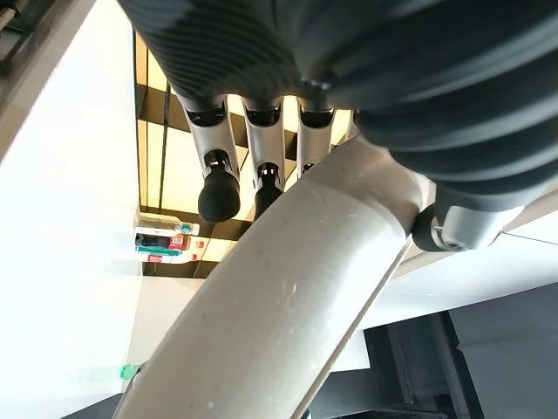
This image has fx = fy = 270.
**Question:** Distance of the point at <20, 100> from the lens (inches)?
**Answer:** approximately 8.7 in

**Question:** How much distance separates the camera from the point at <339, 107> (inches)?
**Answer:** approximately 2.7 in

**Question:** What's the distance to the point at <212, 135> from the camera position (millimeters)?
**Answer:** approximately 151 mm

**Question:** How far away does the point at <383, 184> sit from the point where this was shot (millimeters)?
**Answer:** approximately 116 mm

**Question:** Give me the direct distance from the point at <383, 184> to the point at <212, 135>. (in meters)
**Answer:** approximately 0.095 m

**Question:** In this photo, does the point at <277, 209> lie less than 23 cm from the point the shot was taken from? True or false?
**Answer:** true

